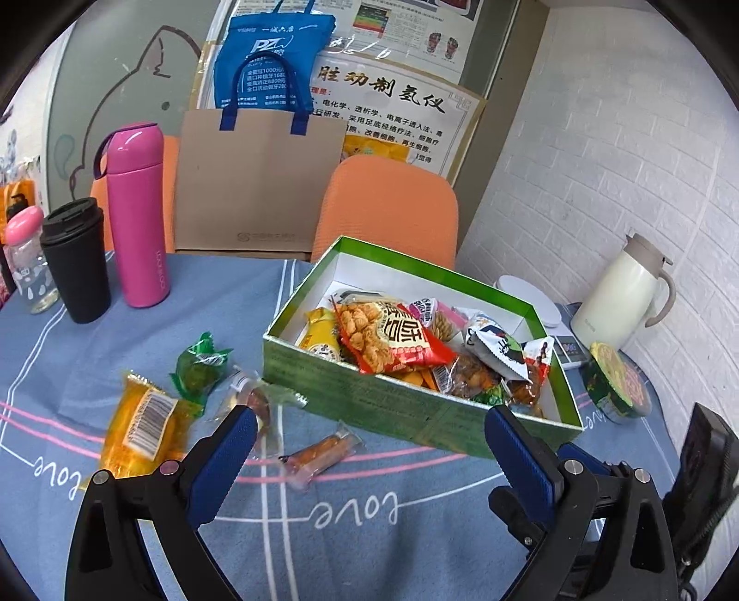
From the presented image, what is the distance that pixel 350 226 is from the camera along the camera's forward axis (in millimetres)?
618

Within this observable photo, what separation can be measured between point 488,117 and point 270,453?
1.119 m

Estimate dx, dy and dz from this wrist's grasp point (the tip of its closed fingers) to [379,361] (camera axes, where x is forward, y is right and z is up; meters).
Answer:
(0.053, 0.006, 0.011)

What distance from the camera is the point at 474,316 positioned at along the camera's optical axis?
0.898 ft

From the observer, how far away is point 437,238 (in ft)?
2.260

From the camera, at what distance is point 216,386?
21.3cm

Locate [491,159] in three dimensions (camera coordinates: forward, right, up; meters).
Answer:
(0.864, 0.449, 0.618)

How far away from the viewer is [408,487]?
0.193 meters

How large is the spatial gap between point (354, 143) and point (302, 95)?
273 millimetres

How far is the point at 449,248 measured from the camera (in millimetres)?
708

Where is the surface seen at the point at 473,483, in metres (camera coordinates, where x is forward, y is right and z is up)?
(0.206, 0.088, -0.135)

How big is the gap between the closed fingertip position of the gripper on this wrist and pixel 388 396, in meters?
0.064

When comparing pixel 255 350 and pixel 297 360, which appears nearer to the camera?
pixel 297 360

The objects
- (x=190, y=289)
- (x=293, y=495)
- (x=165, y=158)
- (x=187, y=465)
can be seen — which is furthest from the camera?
(x=165, y=158)

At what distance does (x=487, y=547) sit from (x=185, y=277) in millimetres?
431

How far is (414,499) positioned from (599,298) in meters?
0.509

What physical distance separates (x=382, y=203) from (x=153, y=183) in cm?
51.5

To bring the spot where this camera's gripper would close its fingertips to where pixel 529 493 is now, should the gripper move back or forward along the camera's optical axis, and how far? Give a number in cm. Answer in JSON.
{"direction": "back", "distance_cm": 6.4}

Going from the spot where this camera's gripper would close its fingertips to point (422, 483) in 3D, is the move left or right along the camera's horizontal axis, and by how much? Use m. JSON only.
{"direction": "right", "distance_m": 0.041}

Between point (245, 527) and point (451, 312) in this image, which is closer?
point (245, 527)

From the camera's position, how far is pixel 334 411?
0.705ft

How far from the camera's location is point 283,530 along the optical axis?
0.475 ft

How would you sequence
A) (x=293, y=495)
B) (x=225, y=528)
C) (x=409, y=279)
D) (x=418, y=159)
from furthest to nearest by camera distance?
(x=418, y=159) → (x=409, y=279) → (x=293, y=495) → (x=225, y=528)

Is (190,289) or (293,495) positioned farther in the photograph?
(190,289)

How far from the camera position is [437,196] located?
0.654 m

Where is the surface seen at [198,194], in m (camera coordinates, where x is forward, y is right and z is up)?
(0.556, -0.427, 0.323)

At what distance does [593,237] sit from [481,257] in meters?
0.482
